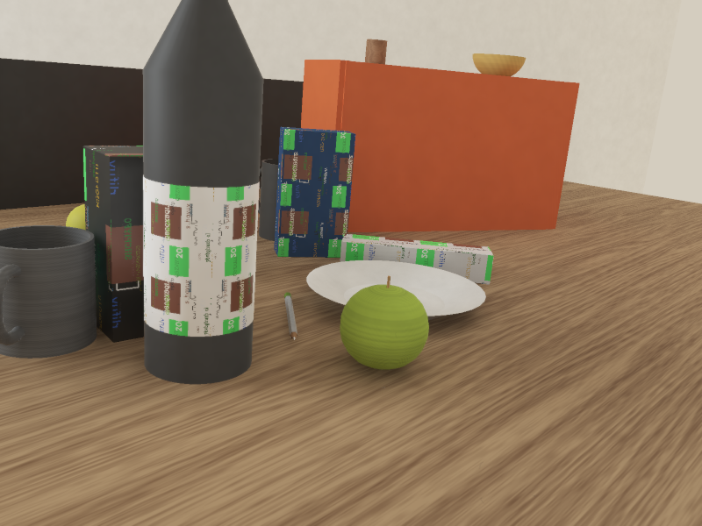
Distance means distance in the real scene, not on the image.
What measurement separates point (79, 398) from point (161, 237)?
0.13m

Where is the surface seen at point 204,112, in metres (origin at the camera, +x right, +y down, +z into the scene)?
(-0.102, -0.105, 0.454)

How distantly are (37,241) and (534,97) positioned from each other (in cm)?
85.6

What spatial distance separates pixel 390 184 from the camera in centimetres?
106.9

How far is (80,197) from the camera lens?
3.654 feet

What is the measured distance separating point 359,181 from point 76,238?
54.3 centimetres

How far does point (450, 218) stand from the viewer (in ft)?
3.72

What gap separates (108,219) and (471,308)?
36.2 centimetres

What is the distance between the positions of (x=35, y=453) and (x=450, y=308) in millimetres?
439

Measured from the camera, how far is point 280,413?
18.70 inches

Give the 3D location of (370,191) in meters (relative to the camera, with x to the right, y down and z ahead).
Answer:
(0.032, -0.116, 1.059)

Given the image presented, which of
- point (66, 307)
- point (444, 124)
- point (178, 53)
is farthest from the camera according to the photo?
point (444, 124)

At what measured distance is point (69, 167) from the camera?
1.09 metres

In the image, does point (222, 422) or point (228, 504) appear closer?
point (228, 504)

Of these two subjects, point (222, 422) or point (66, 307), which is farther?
point (66, 307)

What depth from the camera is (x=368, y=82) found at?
1.01 meters

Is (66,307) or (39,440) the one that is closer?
(39,440)

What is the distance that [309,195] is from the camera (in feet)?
2.86

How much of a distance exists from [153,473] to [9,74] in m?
0.82

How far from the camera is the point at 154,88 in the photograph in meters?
0.46

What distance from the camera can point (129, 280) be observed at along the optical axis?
1.853 feet

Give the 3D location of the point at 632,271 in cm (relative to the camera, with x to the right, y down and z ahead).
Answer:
(41.6, 1.2, 96.6)

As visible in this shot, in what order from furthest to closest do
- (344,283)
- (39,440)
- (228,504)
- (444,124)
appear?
(444,124) > (344,283) > (39,440) > (228,504)
